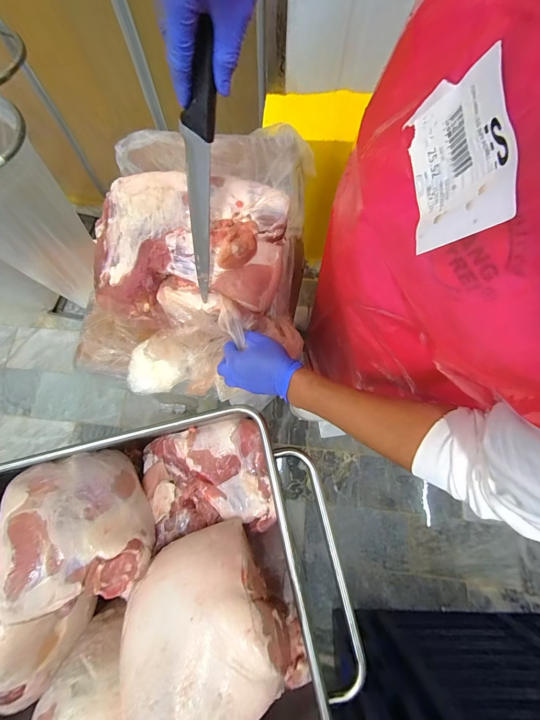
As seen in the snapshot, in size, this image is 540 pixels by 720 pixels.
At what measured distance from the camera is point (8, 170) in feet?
2.396

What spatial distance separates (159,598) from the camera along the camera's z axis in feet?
1.804

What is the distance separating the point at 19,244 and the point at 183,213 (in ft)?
2.326

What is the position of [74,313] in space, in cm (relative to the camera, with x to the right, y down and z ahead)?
(-89.4, -21.6, 141.5)

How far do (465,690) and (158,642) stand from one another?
31.92 inches

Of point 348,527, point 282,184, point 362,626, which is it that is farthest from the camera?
point 348,527

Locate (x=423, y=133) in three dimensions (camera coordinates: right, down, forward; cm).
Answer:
(8.8, -13.1, 18.0)

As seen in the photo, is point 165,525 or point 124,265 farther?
point 165,525

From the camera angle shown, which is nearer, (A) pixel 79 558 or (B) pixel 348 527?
(A) pixel 79 558

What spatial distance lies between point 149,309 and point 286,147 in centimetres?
51.2

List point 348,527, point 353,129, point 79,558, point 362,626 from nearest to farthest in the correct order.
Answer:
point 79,558, point 353,129, point 362,626, point 348,527

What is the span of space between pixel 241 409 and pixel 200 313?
0.258 m

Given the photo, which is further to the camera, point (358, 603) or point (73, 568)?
point (358, 603)

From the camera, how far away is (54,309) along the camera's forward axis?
137.5cm

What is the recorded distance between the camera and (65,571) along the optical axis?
1.728 feet

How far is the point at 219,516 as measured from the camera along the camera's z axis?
718 millimetres

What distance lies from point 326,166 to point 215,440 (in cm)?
86.9

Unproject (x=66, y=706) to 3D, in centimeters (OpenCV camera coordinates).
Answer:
(-35.2, 59.7, 55.8)

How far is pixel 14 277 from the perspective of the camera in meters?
1.190

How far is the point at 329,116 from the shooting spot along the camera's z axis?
0.861m

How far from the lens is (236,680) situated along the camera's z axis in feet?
1.539

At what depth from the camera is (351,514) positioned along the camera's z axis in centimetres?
123.1

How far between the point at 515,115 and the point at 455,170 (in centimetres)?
3.3
